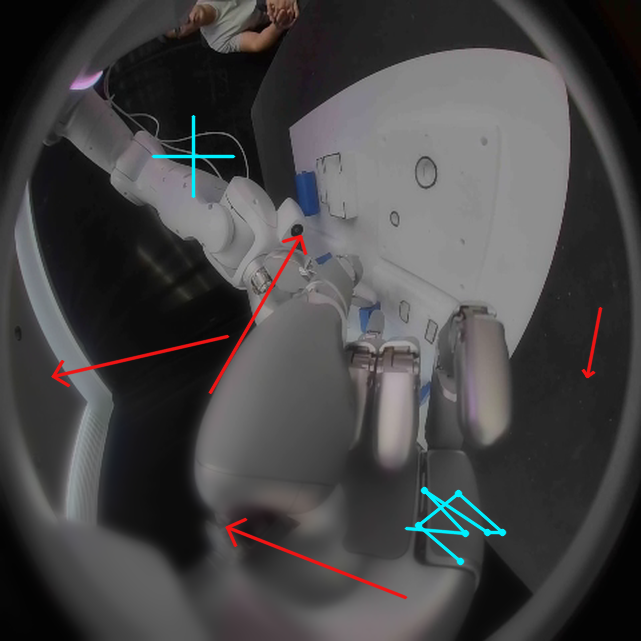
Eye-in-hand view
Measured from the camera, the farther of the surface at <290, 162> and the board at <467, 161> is the surface at <290, 162>.
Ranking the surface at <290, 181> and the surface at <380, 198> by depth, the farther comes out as the surface at <290, 181>.
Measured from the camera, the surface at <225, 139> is 704 mm away.
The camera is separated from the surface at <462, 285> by 122 mm.
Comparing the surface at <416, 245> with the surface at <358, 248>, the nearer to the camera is the surface at <416, 245>.
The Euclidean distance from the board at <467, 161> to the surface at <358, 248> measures 163 mm.
